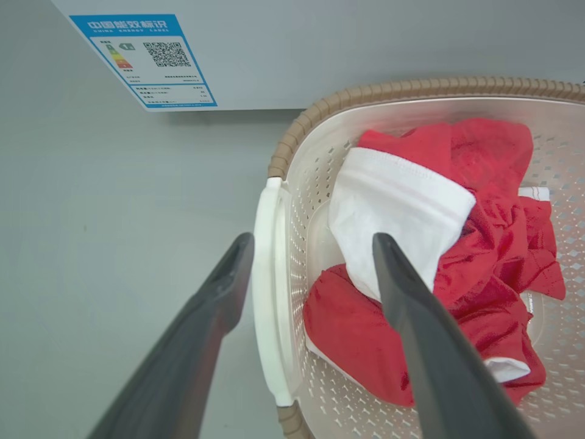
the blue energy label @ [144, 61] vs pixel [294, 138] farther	the blue energy label @ [144, 61]
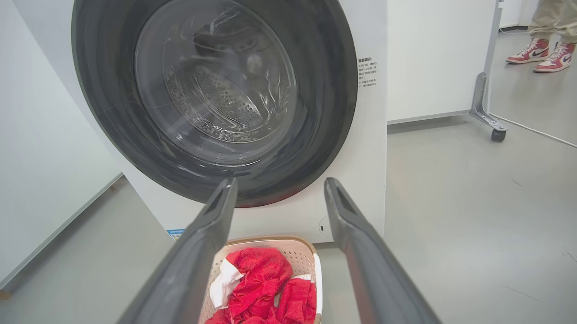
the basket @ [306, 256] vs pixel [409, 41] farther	pixel [409, 41]
